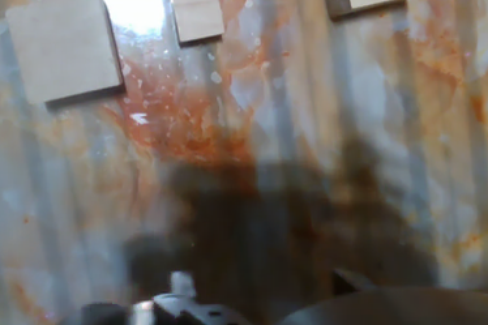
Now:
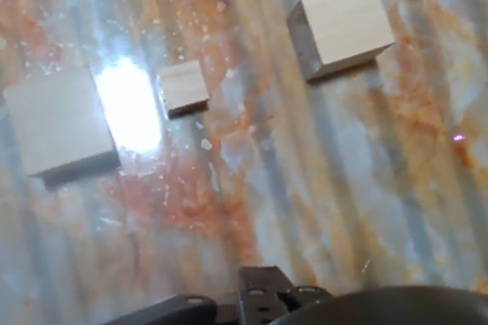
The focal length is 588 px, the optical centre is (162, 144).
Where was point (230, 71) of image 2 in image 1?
[249, 0]
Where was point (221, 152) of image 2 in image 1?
[230, 86]
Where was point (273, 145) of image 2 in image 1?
[285, 84]
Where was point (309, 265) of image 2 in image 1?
[306, 207]
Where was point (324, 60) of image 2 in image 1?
[353, 4]
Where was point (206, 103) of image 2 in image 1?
[221, 36]
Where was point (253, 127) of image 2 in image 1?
[267, 63]
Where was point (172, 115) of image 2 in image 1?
[184, 44]
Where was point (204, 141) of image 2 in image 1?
[214, 74]
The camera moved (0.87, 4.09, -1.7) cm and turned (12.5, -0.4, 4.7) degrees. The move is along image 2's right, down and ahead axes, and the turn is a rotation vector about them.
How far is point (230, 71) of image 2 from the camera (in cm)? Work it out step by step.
Match in image 1: (249, 0)
Lens distortion: small
Corrected for the turn = (249, 0) rotated by (-12.5, 0.4, -4.7) degrees = (244, 124)
Shift in y = 124 - 71 = 53 px
Pixels from centre = 124 - 144 = -20 px
Depth = (focal length · move down - pixels from centre · move ahead) / shift = (588 · 4.09 - (-20) · (-1.7)) / 53 = (2404.92 - 34) / 53 = 2370.92 / 53 = 44.7 cm
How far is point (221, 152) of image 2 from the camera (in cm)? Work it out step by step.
Match in image 1: (230, 86)
Lens distortion: small
Corrected for the turn = (230, 86) rotated by (-12.5, 0.4, -4.7) degrees = (235, 209)
Shift in y = 209 - 152 = 57 px
Pixels from centre = 209 - 144 = 65 px
Depth = (focal length · move down - pixels from centre · move ahead) / shift = (588 · 4.09 - 65 · (-1.7)) / 57 = (2404.92 - (-110.5)) / 57 = 2515.42 / 57 = 44.1 cm
